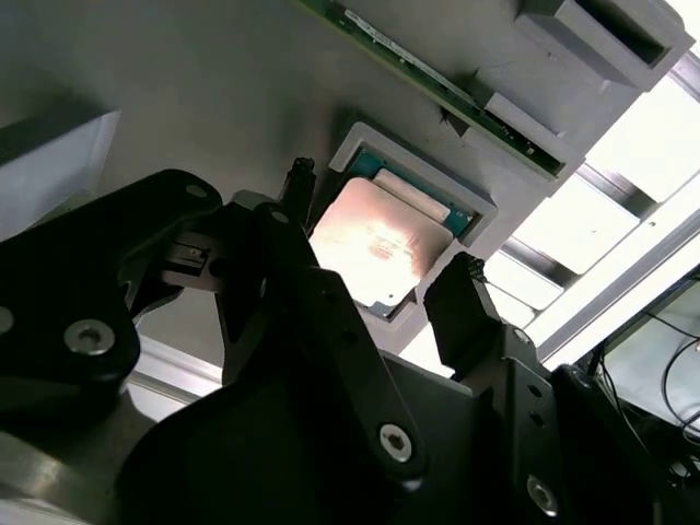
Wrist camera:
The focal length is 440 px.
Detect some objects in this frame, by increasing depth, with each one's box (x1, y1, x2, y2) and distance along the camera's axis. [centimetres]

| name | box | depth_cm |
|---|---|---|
| green RAM stick | [298, 0, 565, 178] | 11.5 |
| gray square holder | [329, 121, 498, 353] | 19.1 |

